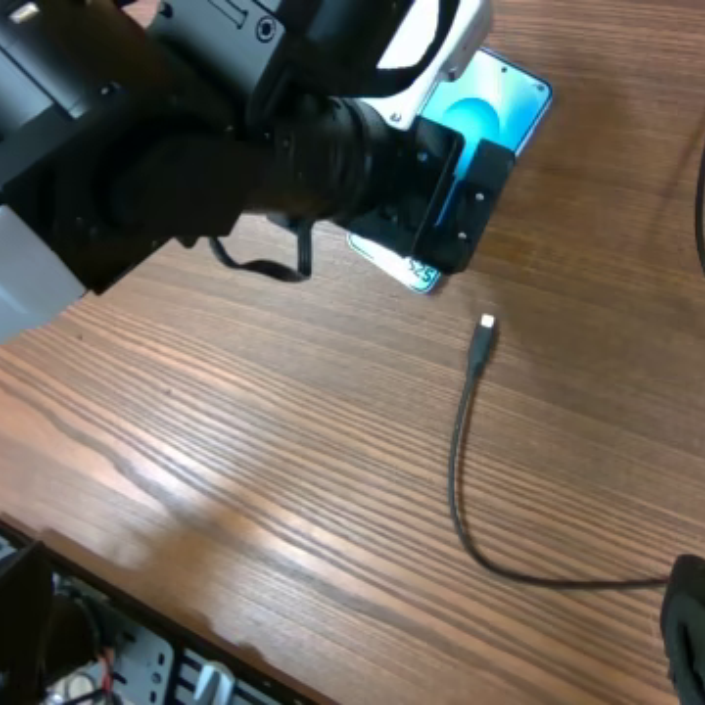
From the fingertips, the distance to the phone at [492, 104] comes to 35 centimeters.
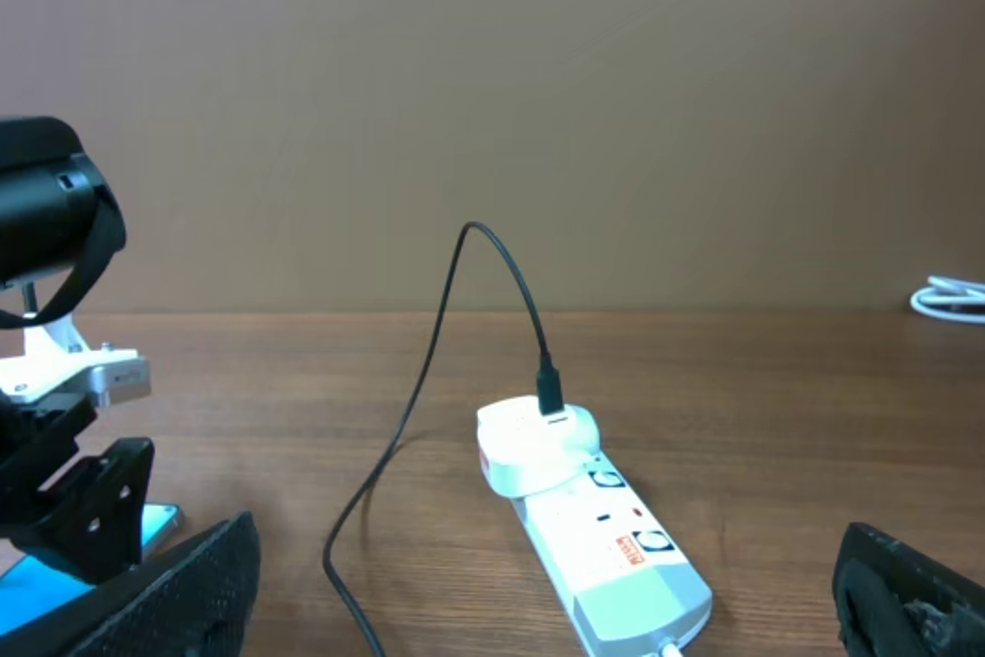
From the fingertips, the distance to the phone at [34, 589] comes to 37 centimeters.
